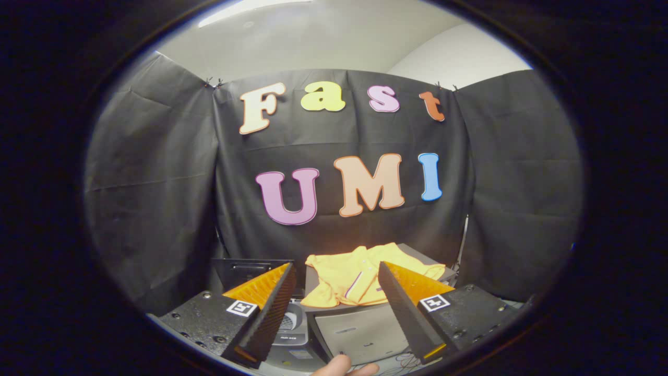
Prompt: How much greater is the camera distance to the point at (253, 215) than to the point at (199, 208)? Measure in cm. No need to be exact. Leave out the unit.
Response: 17

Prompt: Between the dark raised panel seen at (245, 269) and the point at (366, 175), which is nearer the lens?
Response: dark raised panel seen at (245, 269)

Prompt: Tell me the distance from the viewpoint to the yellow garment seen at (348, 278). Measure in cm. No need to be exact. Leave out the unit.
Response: 35

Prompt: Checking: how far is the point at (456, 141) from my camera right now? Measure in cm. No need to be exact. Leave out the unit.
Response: 84

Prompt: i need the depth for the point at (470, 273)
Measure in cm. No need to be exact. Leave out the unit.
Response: 81

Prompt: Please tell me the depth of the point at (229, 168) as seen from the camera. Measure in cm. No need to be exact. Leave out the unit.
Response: 64

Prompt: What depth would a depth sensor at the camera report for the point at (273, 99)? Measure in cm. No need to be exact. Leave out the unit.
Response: 65

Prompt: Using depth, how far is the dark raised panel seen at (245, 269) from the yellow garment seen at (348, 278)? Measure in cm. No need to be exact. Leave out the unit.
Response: 36

